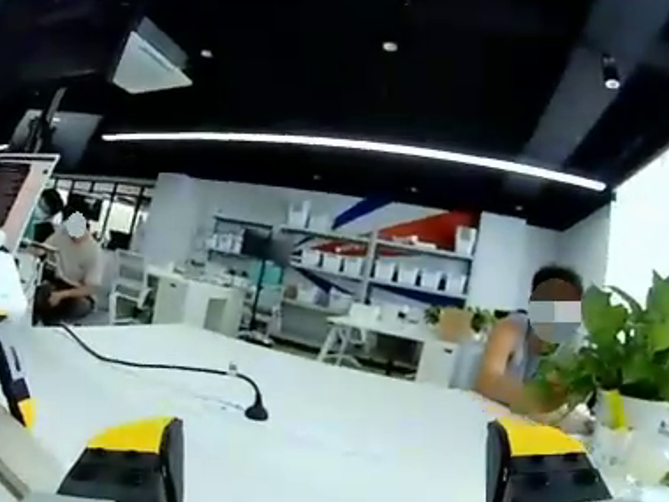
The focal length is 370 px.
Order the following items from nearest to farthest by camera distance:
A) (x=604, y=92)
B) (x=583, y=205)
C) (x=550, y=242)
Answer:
(x=604, y=92) < (x=583, y=205) < (x=550, y=242)

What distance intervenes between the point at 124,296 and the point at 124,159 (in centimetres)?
348.5

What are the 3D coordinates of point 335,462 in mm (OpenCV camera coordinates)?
(1, 279, 435)

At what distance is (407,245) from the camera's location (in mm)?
5243

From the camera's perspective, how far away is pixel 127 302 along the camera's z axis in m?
3.14

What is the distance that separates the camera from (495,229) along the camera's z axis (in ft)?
16.38

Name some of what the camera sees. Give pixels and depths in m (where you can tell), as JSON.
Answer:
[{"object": "case", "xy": [16, 455]}, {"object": "plant", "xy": [641, 354], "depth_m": 0.456}, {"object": "seated person", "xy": [527, 346], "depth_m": 1.223}]

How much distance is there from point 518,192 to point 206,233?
15.439 feet

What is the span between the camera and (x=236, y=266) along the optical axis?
5365 mm

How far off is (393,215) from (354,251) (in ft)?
2.54

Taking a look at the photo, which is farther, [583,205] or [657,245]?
[583,205]

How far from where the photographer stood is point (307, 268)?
5442 millimetres

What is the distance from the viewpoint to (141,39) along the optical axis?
235.0cm

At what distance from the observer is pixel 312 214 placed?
5628 millimetres

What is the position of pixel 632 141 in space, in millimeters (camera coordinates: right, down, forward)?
(2901, -1082, 2640)

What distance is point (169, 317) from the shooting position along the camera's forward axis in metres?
3.27

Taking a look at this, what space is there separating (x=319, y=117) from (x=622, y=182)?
3535 mm
